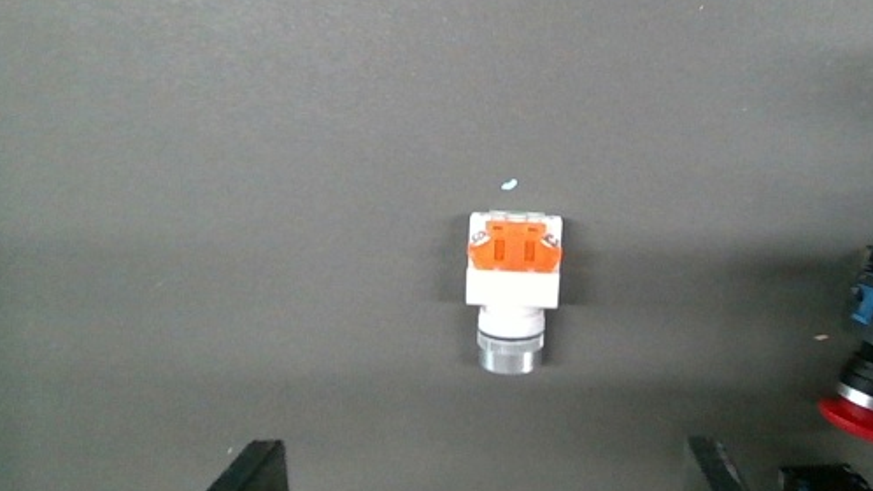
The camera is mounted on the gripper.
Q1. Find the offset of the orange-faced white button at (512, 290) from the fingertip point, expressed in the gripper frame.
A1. 0.3 centimeters to the right, 2.8 centimeters up and 10.6 centimeters forward in the gripper frame.

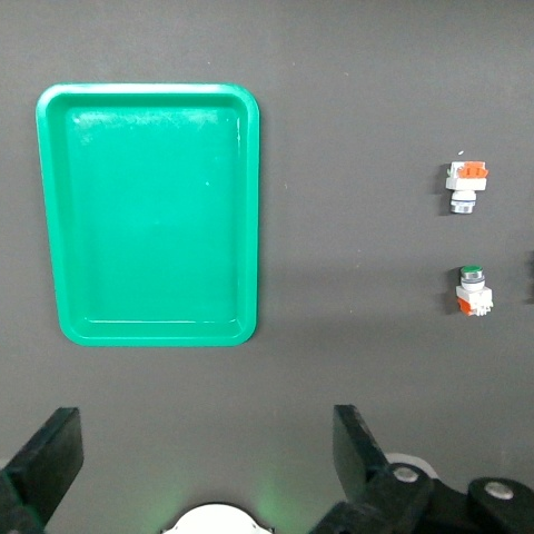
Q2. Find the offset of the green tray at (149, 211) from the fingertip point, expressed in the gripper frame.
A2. 10.3 centimeters to the left, 10.5 centimeters up and 40.9 centimeters forward in the gripper frame.

